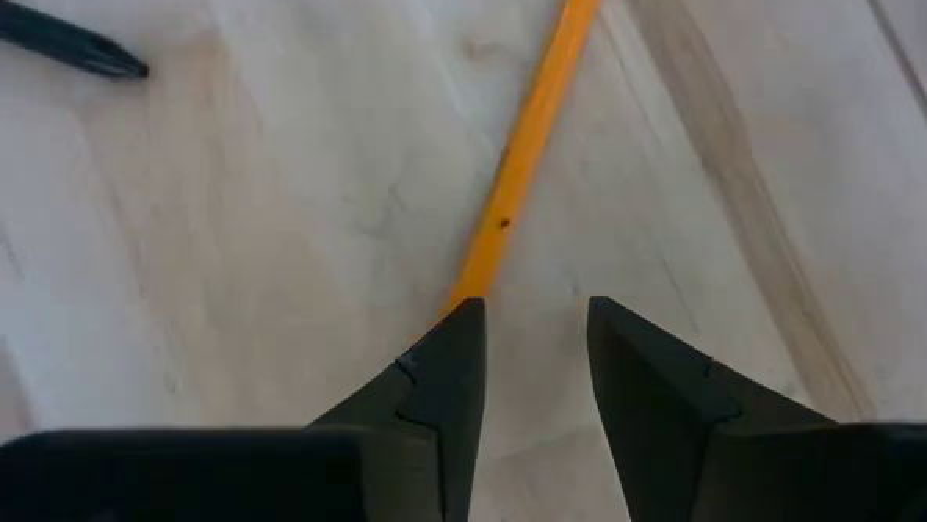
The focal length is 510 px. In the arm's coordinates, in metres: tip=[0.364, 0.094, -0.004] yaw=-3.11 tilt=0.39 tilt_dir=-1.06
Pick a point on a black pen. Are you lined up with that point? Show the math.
Black pen: at (36, 30)
Where the gripper would land: (550, 323)
Offset right in the image ≈ -0.123 m
Offset up in the image ≈ 0.069 m
Image right, in the arm's axes = (cos(yaw), sin(yaw)) = (cos(-3.11), sin(-3.11)) = (-1.000, -0.032)
Image up, in the arm's axes = (-sin(yaw), cos(yaw)) = (0.032, -1.000)
Move = offset right × image right + offset up × image up = -0.123 × (-1.000, -0.032) + 0.069 × (0.032, -1.000) = (0.125, -0.065) m
Target = tip + move = (0.364, 0.094) + (0.125, -0.065) = (0.489, 0.029) m
Length of the move = √(0.125² + (-0.065)²) = 0.141 m
Lined up (within 0.02 m)? 0.141 ≥ 0.02, so no
